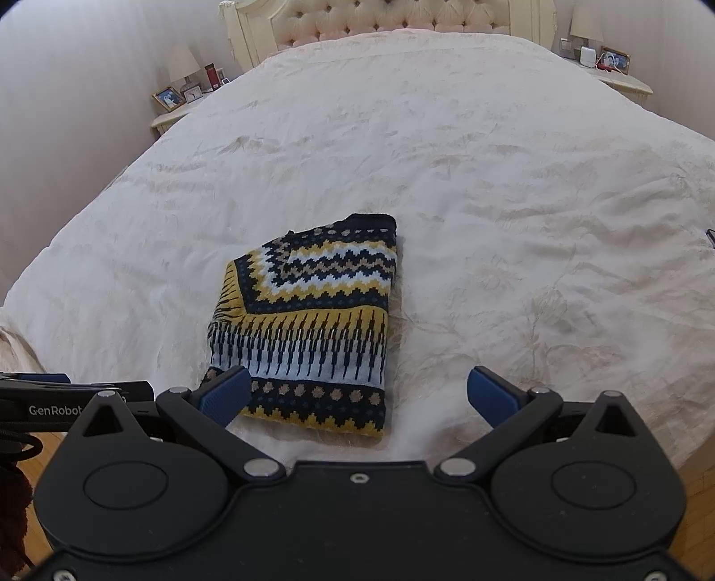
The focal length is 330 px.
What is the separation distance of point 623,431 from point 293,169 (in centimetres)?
62.1

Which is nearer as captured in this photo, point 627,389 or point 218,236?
point 627,389

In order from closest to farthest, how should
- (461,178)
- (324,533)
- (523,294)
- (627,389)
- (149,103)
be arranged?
(324,533) → (627,389) → (523,294) → (461,178) → (149,103)

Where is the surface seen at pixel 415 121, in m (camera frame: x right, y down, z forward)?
(0.111, -0.380, 0.626)

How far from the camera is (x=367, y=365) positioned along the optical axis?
12.41 inches

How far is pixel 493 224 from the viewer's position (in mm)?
431

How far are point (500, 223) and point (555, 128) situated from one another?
361mm

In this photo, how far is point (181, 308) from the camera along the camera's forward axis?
0.414 meters

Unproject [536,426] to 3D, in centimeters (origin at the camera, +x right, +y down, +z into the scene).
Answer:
(4.3, 3.1, 7.1)

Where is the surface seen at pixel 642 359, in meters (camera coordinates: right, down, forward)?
(0.298, 0.063, 0.256)

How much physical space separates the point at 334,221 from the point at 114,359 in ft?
1.270

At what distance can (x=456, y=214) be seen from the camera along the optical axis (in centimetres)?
45.7

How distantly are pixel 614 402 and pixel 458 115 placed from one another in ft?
2.337

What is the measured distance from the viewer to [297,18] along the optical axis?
3.809 feet

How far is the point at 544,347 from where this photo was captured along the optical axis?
31.0 centimetres

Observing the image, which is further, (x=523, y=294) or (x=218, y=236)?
(x=218, y=236)

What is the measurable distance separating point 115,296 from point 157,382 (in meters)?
0.223

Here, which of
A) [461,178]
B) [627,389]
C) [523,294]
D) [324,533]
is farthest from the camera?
[461,178]

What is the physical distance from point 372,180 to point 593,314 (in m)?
0.390

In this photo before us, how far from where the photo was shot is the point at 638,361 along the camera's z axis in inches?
10.15

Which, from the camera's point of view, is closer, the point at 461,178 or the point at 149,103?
the point at 461,178

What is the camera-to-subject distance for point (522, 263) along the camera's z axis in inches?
15.00

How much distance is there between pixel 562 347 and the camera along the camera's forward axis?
304mm
